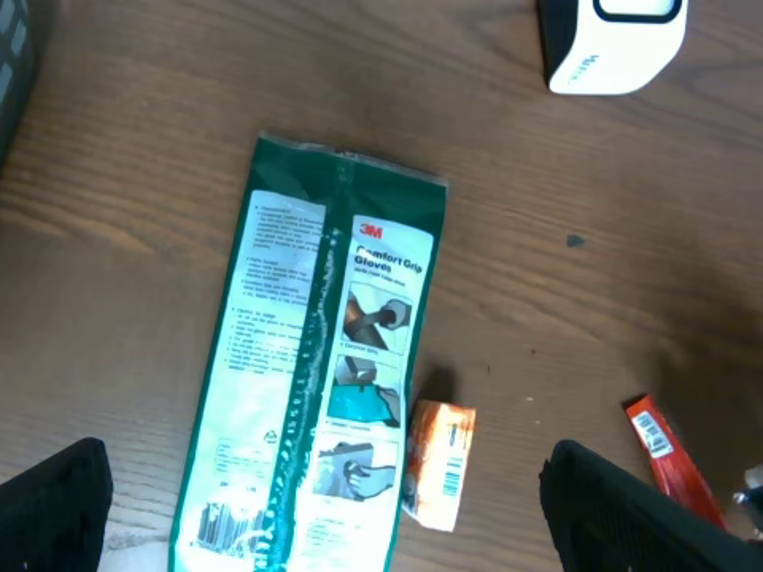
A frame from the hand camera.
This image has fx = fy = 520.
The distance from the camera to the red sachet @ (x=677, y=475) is 378 millimetres.
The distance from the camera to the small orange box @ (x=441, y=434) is 321 millimetres.
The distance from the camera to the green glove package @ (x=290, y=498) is 311 millimetres.
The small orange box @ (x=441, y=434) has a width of 35 millimetres.
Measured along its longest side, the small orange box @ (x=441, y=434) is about 75 millimetres.
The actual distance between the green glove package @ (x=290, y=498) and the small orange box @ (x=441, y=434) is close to 100 millimetres.
